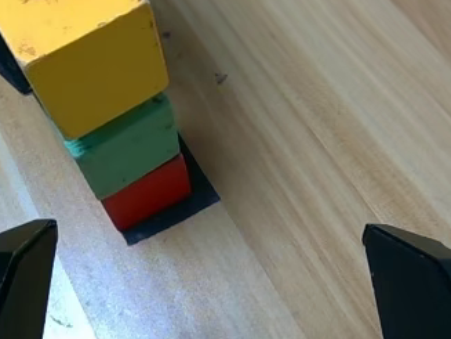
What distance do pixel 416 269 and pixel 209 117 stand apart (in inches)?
7.39

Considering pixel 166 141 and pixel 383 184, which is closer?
pixel 166 141

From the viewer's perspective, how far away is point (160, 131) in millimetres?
207

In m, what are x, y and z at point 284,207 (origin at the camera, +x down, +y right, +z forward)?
(0.018, 0.027, 0.258)

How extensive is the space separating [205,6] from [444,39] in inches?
5.09

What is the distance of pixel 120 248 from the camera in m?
0.252

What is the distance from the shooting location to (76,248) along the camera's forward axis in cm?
25.2

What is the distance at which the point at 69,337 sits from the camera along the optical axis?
0.762ft

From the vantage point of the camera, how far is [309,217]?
0.255 metres

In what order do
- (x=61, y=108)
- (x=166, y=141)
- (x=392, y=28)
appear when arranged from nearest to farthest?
(x=61, y=108), (x=166, y=141), (x=392, y=28)

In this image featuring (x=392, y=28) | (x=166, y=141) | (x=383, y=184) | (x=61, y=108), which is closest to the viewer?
(x=61, y=108)

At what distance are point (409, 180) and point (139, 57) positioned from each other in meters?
0.151

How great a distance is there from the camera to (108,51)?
0.519ft

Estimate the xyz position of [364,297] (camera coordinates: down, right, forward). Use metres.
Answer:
(0.055, 0.059, 0.236)

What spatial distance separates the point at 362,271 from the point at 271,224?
45 mm

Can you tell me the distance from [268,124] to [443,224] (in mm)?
94

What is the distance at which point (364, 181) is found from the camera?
262 millimetres

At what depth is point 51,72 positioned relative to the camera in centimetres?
15.2

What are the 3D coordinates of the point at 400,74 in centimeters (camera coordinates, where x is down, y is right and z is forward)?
(-4.8, 8.8, 29.2)

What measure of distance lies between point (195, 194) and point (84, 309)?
0.075 meters

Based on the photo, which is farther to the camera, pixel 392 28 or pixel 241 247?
pixel 392 28

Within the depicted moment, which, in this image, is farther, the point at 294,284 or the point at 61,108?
the point at 294,284

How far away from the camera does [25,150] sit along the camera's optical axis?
0.909ft
